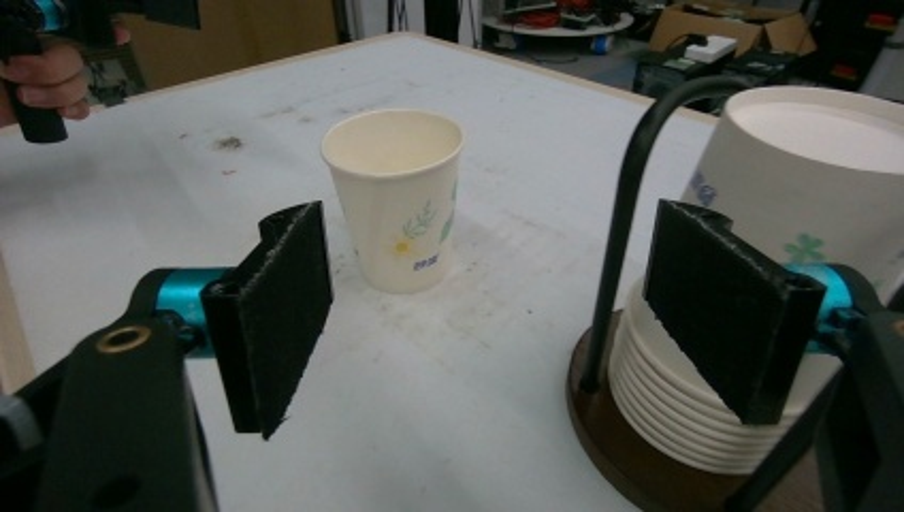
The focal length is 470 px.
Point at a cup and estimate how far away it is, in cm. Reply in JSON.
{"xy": [397, 197], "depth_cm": 21.3}
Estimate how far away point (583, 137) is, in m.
0.408
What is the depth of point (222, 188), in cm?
34.9
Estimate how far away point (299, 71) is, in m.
0.559
